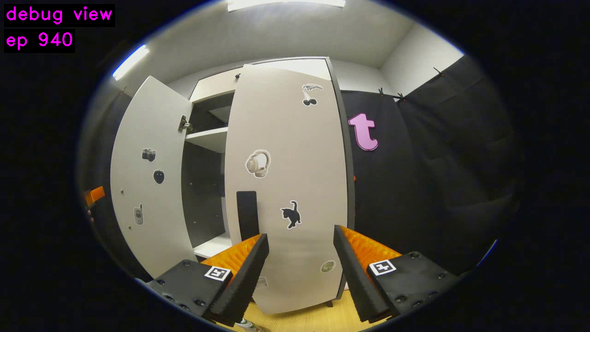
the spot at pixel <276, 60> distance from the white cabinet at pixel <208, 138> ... 0.406 metres
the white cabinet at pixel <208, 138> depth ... 0.426 metres
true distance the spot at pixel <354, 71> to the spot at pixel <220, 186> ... 1.802 metres
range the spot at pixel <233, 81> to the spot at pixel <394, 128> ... 1.030 metres
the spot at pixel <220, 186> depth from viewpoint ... 0.645 metres
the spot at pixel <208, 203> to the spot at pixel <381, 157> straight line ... 1.027 metres
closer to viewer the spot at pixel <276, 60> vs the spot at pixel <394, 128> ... The spot at pixel <276, 60>
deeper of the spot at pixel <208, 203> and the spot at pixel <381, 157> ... The spot at pixel <381, 157>
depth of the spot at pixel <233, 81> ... 0.386 metres
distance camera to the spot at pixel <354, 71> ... 1.226 metres
